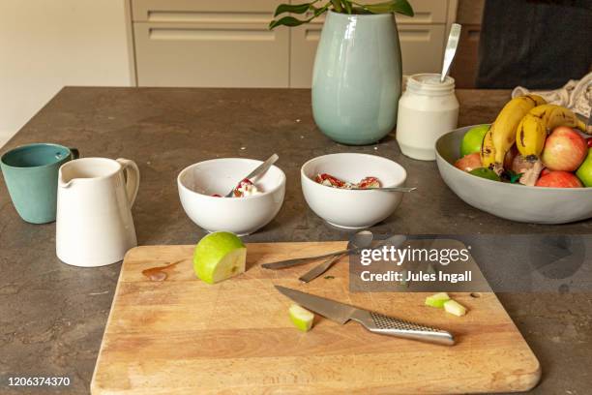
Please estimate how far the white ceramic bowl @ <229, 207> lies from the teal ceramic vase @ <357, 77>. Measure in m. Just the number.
0.42
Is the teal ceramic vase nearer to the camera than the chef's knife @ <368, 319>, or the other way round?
chef's knife
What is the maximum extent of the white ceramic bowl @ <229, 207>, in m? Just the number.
0.14
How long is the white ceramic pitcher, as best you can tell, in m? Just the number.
0.14
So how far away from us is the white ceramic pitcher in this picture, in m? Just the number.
1.23
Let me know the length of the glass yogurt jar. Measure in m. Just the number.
0.14
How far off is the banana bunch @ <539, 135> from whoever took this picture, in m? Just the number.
1.39
